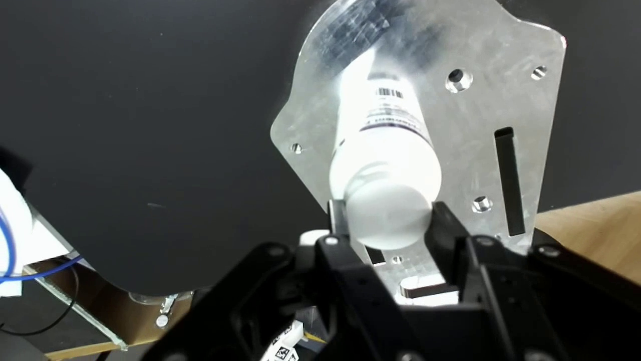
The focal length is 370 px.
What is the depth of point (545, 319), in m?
0.08
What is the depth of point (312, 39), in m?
0.23
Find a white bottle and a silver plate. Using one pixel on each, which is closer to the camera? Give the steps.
White bottle: pixel (386, 167), depth: about 15.9 cm
Silver plate: pixel (443, 35), depth: about 21.6 cm
Compare the depths: 15.9 < 21.6
Answer: white bottle
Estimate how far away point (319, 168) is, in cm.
28.0
